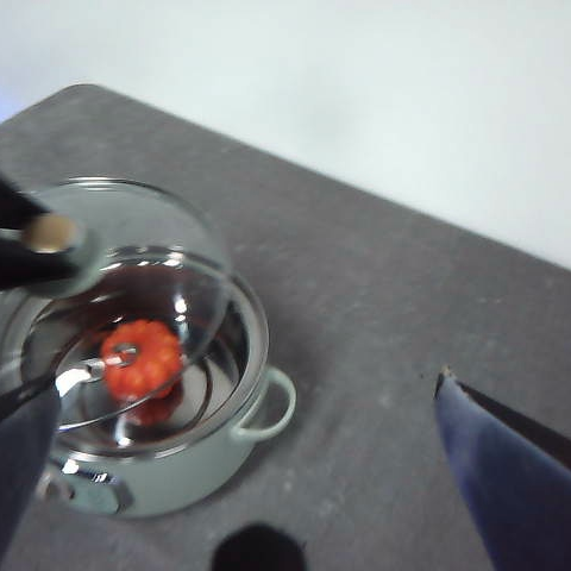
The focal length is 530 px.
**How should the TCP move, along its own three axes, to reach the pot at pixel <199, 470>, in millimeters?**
Measured from the fingertips in the end effector's frame, the pot at pixel <199, 470> lies 42 millimeters to the left, 236 millimeters down and 247 millimeters forward.

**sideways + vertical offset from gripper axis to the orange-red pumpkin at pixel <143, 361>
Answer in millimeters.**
To center the orange-red pumpkin at pixel <143, 361> on the tool axis, the gripper moves 99 millimeters to the left and 177 millimeters down.

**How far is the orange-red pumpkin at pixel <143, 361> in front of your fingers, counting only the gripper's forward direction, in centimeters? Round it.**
Projected onto the approach axis, the distance from the fingertips to the orange-red pumpkin at pixel <143, 361> comes to 33 centimeters.

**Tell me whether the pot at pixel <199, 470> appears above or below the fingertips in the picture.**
In the picture, the pot at pixel <199, 470> is below the fingertips.

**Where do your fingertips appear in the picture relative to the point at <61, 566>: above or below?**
In the picture, the fingertips are above the point at <61, 566>.

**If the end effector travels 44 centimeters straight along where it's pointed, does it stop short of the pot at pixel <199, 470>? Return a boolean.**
False

